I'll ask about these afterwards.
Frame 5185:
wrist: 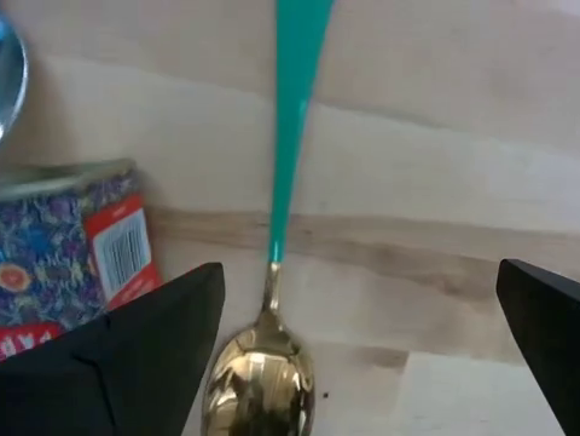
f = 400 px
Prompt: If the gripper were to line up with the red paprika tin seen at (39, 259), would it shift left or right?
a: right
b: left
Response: b

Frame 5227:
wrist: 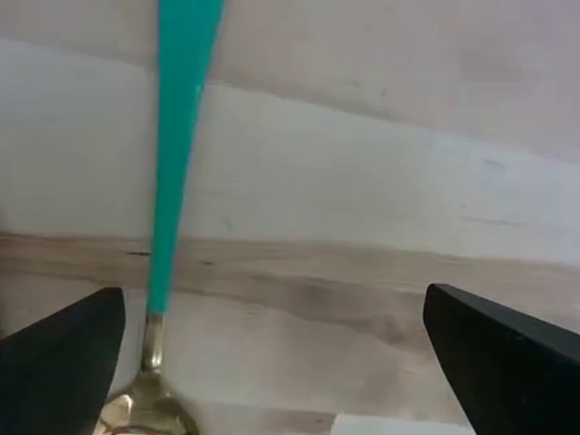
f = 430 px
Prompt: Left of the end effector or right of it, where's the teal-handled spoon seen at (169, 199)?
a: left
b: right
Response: a

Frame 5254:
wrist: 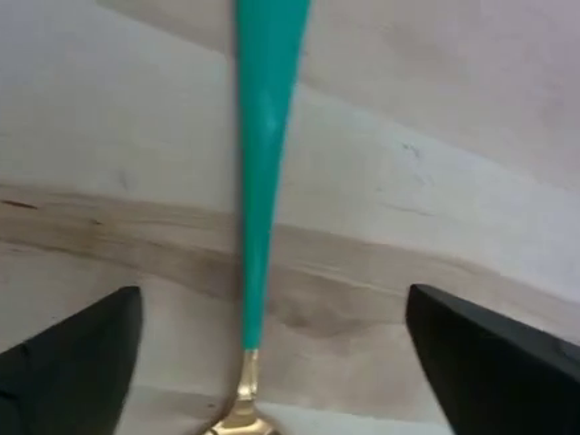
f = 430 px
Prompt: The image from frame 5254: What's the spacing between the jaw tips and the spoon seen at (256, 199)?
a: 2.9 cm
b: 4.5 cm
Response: a

